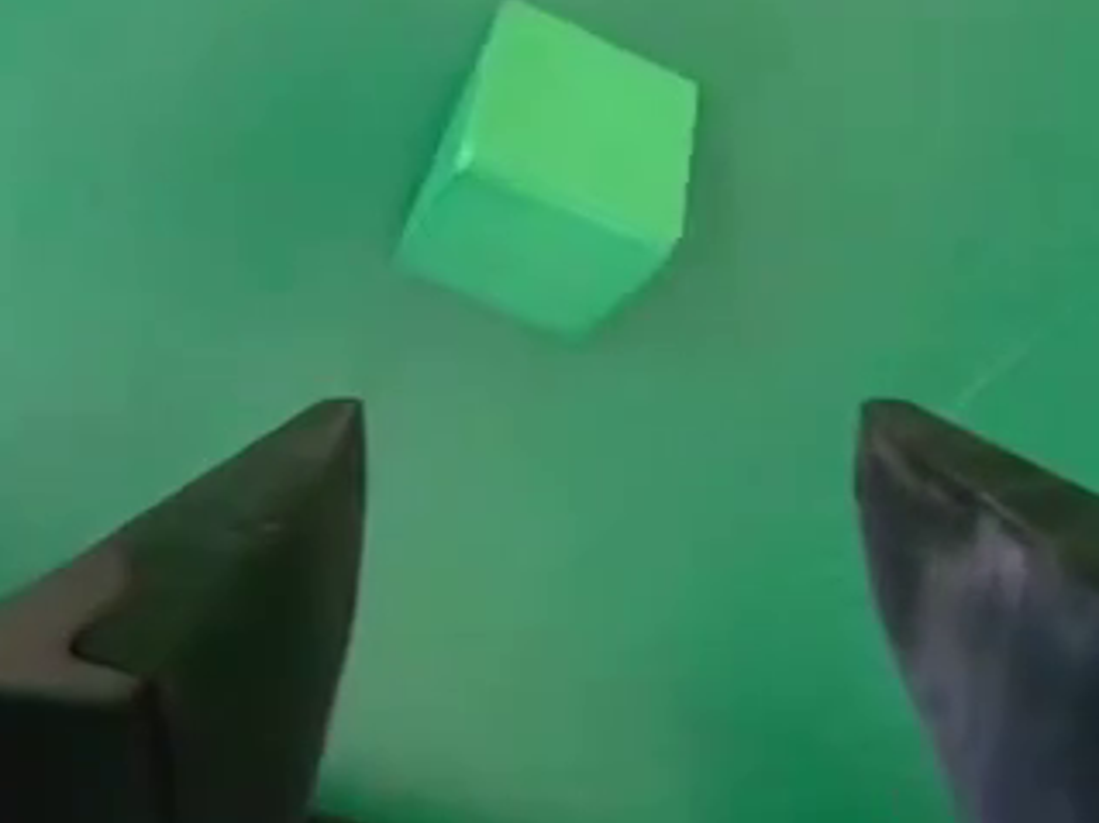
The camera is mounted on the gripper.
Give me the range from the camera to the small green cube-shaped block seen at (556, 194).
Looks like 0.152 m.
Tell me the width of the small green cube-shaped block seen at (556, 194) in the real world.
0.035 m wide.
